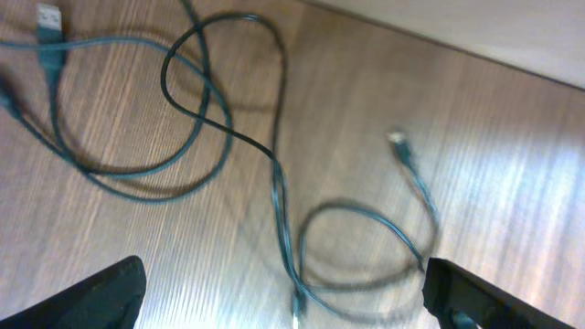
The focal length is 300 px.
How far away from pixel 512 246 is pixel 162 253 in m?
0.270

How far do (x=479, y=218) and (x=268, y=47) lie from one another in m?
0.208

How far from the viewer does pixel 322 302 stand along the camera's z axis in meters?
0.225

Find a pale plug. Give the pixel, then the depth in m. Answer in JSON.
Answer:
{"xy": [50, 18], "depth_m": 0.205}

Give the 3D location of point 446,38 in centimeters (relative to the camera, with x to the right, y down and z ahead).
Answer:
(11.5, -9.1, 21.5)

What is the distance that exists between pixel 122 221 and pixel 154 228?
0.078 ft

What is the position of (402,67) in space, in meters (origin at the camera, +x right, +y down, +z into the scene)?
(0.085, -0.073, 0.223)

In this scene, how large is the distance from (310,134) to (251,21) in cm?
9.4

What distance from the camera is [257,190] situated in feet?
0.723

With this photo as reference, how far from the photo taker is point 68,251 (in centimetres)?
21.6

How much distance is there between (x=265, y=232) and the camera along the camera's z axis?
0.727ft

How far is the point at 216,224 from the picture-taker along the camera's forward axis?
22.0 centimetres

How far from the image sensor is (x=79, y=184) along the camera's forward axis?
21.5cm

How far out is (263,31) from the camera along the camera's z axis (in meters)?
0.217

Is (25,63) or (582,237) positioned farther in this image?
(582,237)

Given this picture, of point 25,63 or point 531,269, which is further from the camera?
point 531,269

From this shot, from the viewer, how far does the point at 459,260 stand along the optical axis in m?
0.229
